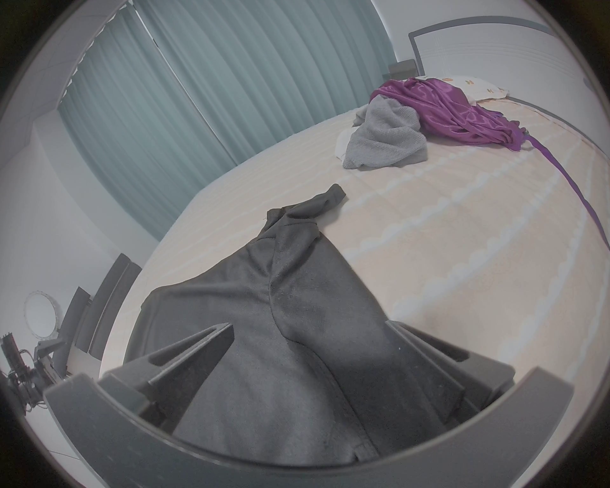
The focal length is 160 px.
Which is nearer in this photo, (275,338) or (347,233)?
(275,338)

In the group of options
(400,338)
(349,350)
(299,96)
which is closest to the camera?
(400,338)

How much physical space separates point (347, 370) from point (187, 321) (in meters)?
0.242

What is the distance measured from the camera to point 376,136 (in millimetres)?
243

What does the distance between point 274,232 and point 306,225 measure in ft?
0.179

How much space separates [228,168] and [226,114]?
1.606 ft

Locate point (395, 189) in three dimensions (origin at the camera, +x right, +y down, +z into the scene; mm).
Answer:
(128, -77, 208)

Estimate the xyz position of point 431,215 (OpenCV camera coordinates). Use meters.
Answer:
(0.144, -0.032, 0.156)

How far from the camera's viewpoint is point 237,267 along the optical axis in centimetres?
23.0

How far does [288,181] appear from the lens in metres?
0.386

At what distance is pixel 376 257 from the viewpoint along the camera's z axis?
15.7 centimetres

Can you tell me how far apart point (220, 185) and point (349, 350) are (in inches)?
39.99

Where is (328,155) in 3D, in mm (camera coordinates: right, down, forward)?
(64, -231, 397)

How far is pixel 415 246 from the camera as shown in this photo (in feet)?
0.473

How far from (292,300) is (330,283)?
43mm

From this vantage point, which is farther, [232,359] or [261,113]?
[261,113]

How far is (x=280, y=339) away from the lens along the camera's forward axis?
0.465 feet

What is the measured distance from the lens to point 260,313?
0.559ft

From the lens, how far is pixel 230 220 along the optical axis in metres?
0.389

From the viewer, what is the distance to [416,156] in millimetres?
219

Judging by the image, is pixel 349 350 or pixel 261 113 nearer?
pixel 349 350

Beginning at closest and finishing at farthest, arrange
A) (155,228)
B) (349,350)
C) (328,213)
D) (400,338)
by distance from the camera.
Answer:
(400,338) < (349,350) < (328,213) < (155,228)

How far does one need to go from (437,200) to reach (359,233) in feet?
0.360
